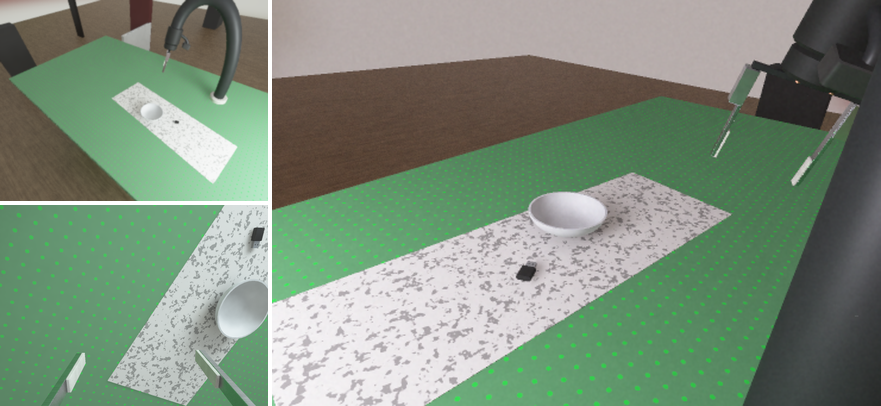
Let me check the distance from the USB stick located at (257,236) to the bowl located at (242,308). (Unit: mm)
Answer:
132 mm
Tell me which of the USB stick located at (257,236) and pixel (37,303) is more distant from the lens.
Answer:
the USB stick located at (257,236)
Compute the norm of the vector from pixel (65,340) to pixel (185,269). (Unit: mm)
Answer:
229 mm
